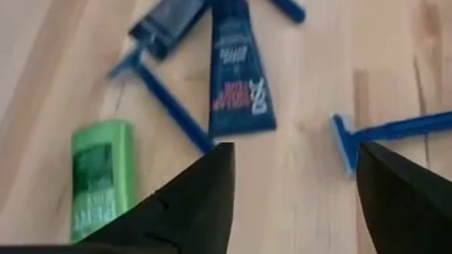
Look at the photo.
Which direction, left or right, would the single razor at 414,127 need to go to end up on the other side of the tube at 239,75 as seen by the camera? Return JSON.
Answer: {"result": "left"}
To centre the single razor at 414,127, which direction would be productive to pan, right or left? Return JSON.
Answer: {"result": "right"}
